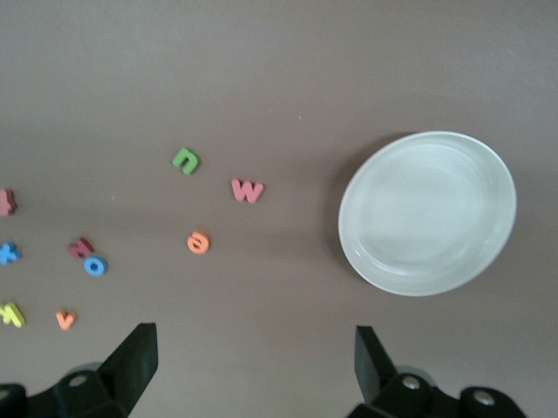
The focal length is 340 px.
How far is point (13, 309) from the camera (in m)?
0.454
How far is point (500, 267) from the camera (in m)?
0.426
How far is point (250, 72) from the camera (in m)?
0.357
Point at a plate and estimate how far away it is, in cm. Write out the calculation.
Pixel: (427, 211)
Endpoints: (339, 213), (514, 213)
Size in the image = 514 - 339 = 175 px
Physical size ≈ 19.9 cm
Distance from the camera = focal length · physical size / size in the image = 340 · 19.9 / 175 = 38.7 cm
